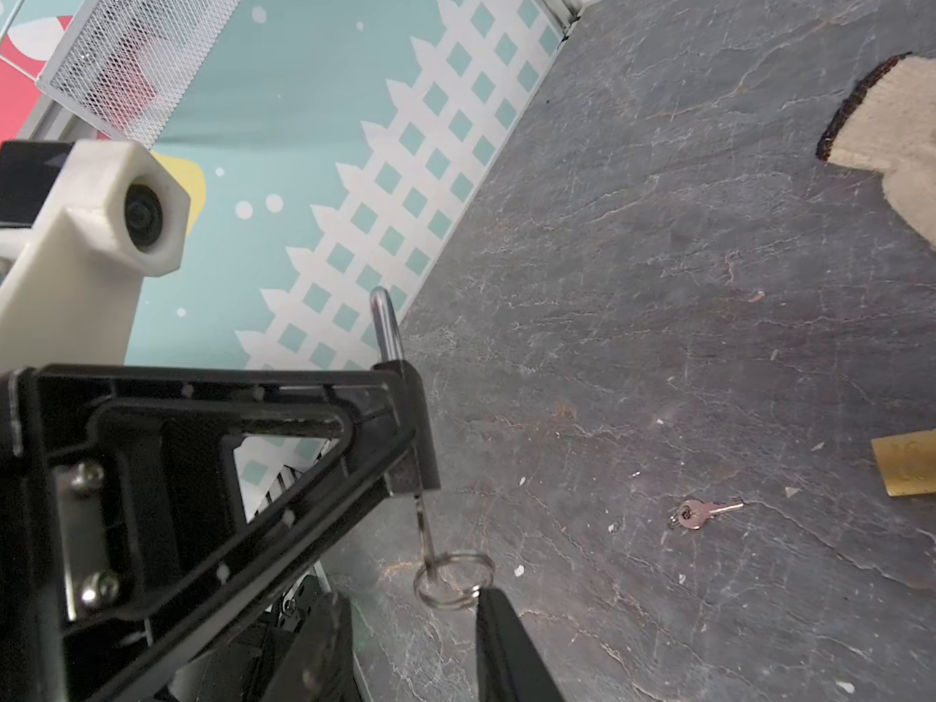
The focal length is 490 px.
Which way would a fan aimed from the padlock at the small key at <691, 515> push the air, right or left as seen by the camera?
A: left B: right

A: left

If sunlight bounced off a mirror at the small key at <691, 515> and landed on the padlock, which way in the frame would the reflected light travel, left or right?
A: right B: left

A: right

